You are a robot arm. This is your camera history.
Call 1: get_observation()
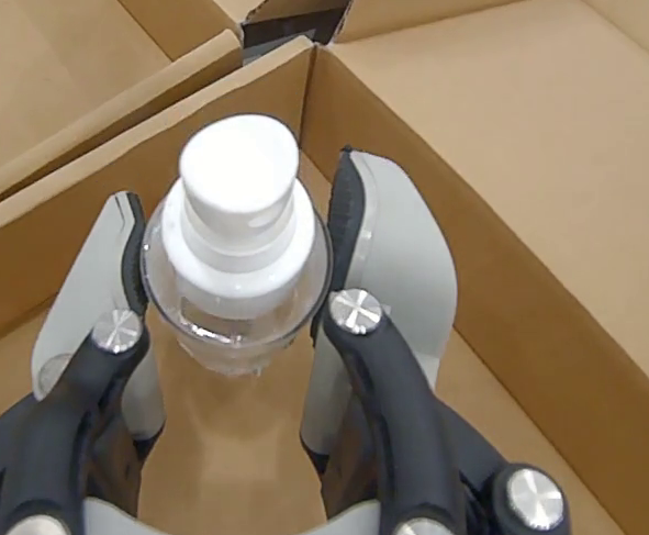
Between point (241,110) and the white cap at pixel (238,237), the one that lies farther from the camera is point (241,110).
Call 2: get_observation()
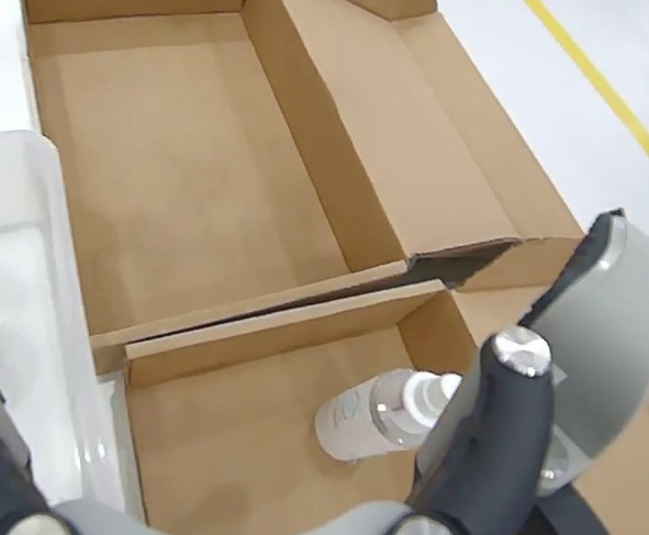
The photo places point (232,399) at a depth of 355 mm.
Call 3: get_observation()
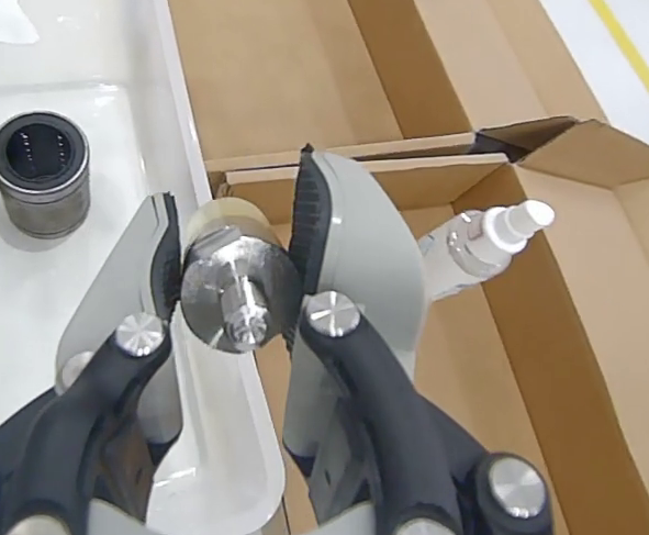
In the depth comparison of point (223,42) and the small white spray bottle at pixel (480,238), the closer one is the small white spray bottle at pixel (480,238).
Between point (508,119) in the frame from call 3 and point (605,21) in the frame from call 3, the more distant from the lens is point (605,21) in the frame from call 3.
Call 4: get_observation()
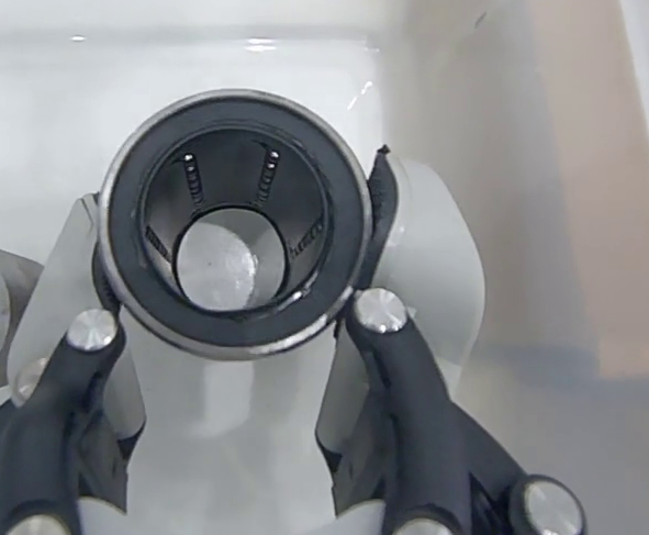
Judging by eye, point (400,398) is 82 mm from the camera.
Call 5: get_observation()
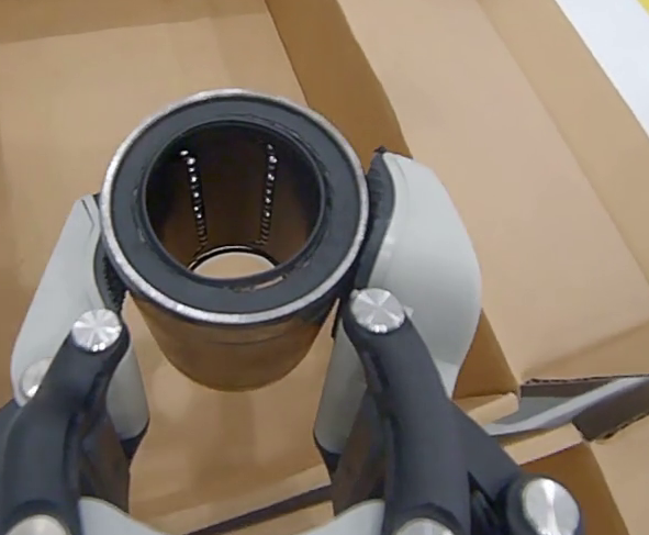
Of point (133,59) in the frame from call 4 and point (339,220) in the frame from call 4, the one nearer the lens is point (339,220) in the frame from call 4.
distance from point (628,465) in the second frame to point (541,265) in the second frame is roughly 154 mm
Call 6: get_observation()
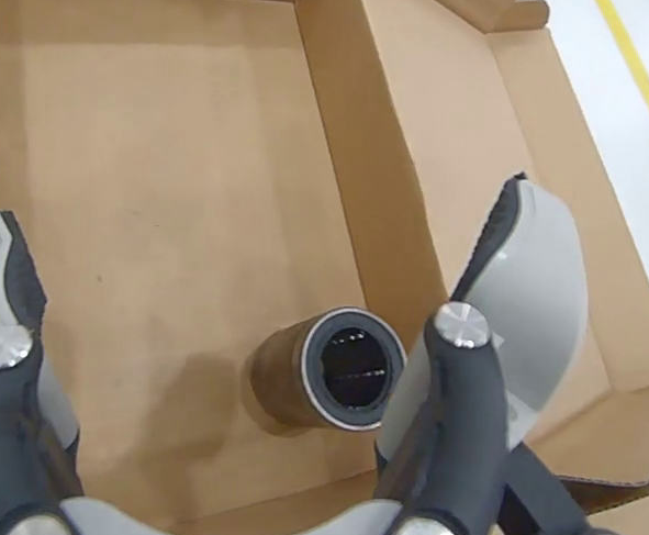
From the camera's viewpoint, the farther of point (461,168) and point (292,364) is point (461,168).
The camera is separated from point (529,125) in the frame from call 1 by 204 mm.
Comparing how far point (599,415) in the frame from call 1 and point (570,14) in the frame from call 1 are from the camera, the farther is point (570,14) in the frame from call 1.
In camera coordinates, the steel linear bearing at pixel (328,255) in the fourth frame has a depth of 102 mm.
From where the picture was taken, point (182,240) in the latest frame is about 288 mm away.
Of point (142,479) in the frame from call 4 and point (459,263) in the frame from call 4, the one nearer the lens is point (459,263) in the frame from call 4.
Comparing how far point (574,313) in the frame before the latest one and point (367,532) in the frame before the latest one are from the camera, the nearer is point (367,532) in the frame before the latest one.
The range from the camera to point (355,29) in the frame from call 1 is 189 mm.
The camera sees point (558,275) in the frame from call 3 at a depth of 367 mm.
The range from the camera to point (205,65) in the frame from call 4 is 169 mm.
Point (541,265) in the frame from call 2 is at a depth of 416 mm.
